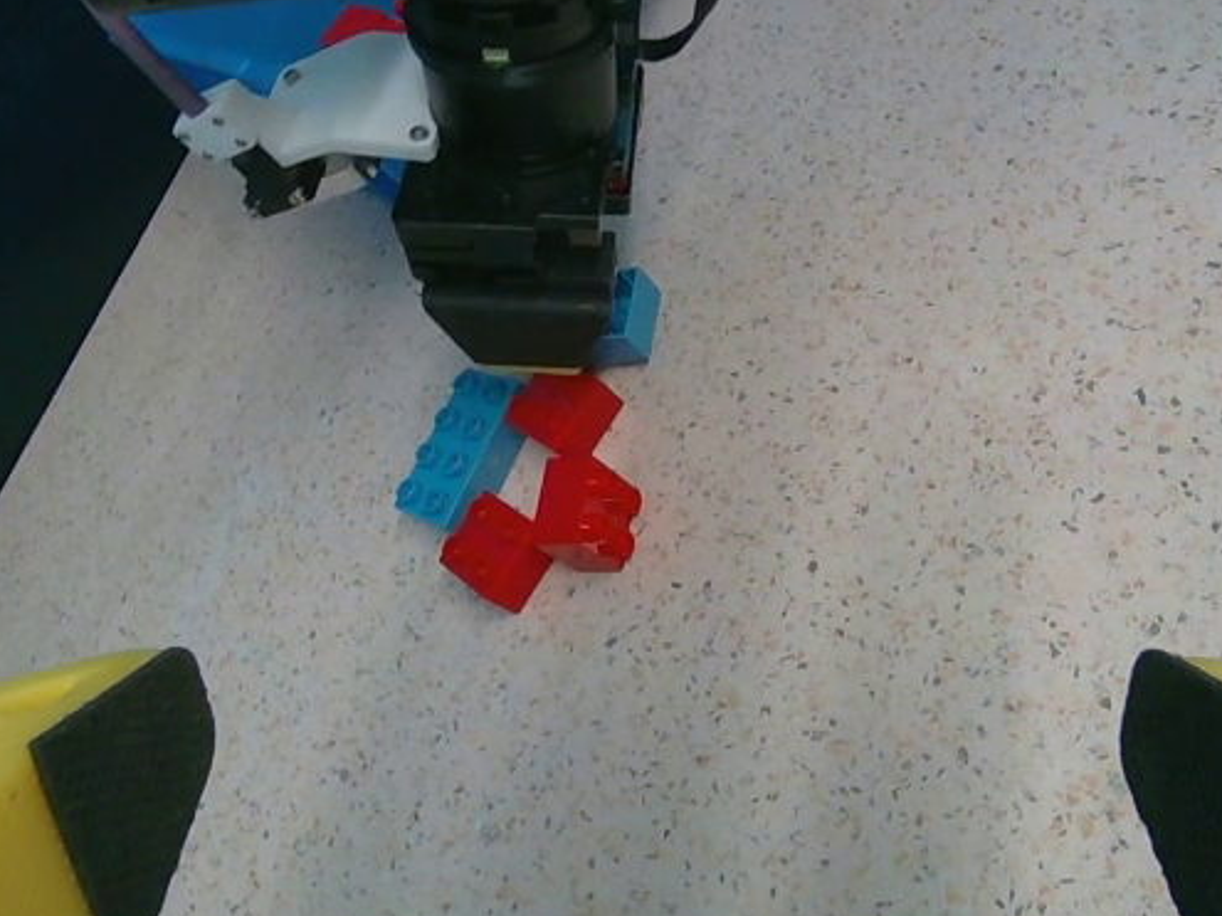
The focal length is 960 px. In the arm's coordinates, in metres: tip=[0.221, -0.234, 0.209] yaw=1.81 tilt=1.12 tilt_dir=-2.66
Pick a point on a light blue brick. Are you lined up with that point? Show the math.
Light blue brick: pixel (457, 443)
Where the gripper would land if lowered vertically: (1029, 885)
Gap right in the picture ≈ -0.181 m
Gap up in the picture ≈ 0.158 m
Picture right, in the arm's axes = (cos(yaw), sin(yaw)) = (cos(1.81), sin(1.81)) = (-0.237, 0.972)
Picture up, in the arm's axes = (-sin(yaw), cos(yaw)) = (-0.972, -0.237)
Move = gap right × picture right + gap up × picture up = -0.181 × (-0.237, 0.972) + 0.158 × (-0.972, -0.237) = (-0.111, -0.213) m
Goal = tip + move = (0.221, -0.234) + (-0.111, -0.213) = (0.110, -0.447) m
Length of the move = √((-0.111)² + (-0.213)²) = 0.240 m
Lined up (within 0.02 m)? 0.240 ≥ 0.02, so no
